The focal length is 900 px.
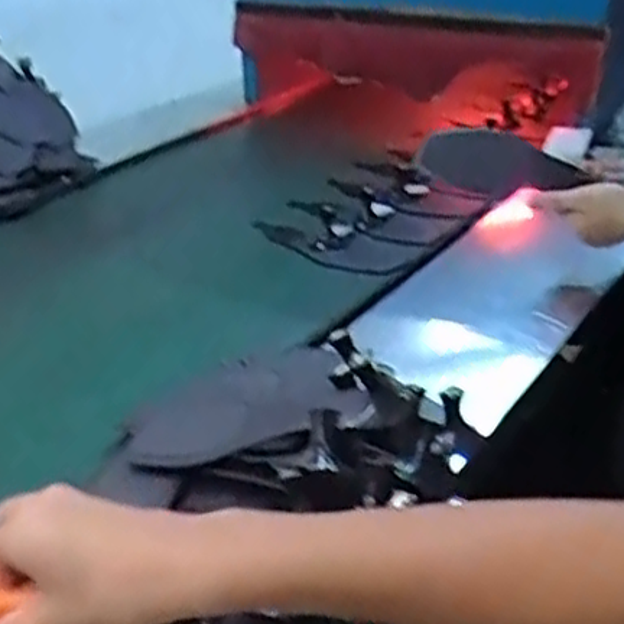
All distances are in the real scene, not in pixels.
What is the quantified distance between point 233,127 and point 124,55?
0.64m

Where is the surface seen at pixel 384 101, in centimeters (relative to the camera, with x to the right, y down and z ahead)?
(12.2, -35.1, 150.4)

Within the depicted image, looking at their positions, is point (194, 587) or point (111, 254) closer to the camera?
point (194, 587)

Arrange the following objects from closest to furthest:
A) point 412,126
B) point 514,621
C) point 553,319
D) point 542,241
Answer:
point 514,621 → point 553,319 → point 542,241 → point 412,126

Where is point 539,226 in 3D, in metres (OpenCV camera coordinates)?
(0.258, -0.098, 1.017)

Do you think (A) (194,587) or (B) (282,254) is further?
(B) (282,254)

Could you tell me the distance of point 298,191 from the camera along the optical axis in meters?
1.34

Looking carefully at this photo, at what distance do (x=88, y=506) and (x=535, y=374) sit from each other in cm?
55.2

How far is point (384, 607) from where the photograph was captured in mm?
391

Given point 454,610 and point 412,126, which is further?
point 412,126

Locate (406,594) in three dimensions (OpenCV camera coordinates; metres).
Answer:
(0.041, 0.122, 0.386)

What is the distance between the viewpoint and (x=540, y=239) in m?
1.04

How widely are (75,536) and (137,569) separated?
0.127 feet

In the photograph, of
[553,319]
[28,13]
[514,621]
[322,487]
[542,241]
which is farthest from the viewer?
[28,13]

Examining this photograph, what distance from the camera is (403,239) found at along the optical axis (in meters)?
1.14

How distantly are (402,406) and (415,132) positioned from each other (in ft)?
3.36

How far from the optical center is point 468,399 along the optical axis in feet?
3.07

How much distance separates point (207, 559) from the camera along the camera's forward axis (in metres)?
0.41

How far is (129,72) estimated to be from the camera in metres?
2.13

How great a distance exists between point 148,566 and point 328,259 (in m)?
0.70

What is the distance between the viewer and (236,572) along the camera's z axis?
0.41 metres

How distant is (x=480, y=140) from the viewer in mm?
1003

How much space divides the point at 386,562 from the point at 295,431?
0.817ft
